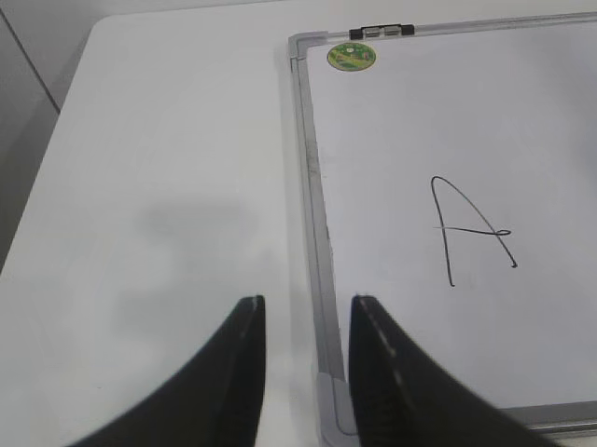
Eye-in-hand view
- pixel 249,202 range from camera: 0.420 metres
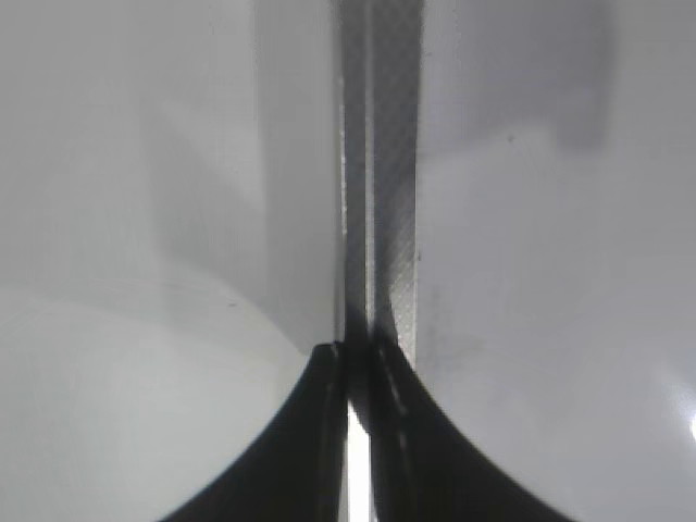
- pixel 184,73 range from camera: 0.119 metres
